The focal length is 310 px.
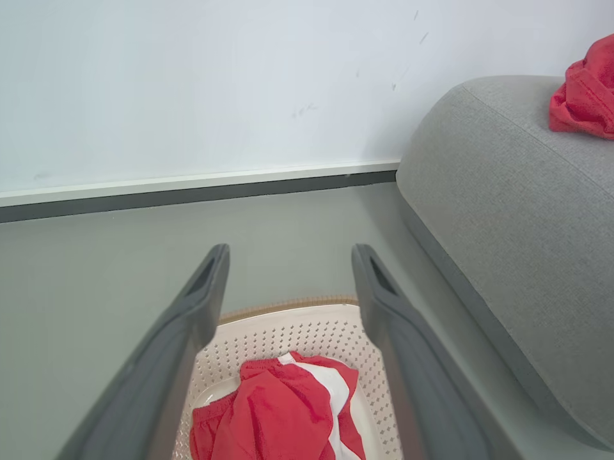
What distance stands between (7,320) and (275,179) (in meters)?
0.54

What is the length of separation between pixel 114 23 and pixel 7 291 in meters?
0.46

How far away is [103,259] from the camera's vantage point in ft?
1.78

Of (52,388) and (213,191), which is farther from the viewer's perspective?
(213,191)

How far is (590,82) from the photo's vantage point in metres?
0.39

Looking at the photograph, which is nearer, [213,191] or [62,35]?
[62,35]

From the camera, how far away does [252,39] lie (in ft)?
1.64

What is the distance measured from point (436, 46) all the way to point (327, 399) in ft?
2.16

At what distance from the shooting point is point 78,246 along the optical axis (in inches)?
21.73

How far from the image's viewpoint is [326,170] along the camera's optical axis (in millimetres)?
729

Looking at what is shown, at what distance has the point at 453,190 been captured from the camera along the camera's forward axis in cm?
51.8

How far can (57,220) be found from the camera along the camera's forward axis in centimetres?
58.0

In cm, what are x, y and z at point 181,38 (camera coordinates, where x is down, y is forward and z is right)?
(-29.5, 46.5, -19.2)

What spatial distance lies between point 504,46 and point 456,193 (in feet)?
1.31

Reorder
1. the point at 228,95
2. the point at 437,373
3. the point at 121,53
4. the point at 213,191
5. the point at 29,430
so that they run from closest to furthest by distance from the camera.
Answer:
the point at 437,373 → the point at 29,430 → the point at 121,53 → the point at 228,95 → the point at 213,191

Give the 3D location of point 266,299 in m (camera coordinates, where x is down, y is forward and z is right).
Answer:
(0.124, 0.545, -0.071)

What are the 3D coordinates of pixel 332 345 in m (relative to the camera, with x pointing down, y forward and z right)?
(0.172, 0.455, 0.039)

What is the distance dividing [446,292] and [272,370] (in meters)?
0.39

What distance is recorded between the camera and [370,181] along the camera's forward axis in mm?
813

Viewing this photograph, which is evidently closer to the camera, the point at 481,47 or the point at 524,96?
the point at 524,96

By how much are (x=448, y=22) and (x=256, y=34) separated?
0.36m

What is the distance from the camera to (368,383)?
17.23 inches

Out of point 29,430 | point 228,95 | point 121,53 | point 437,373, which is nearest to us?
point 437,373
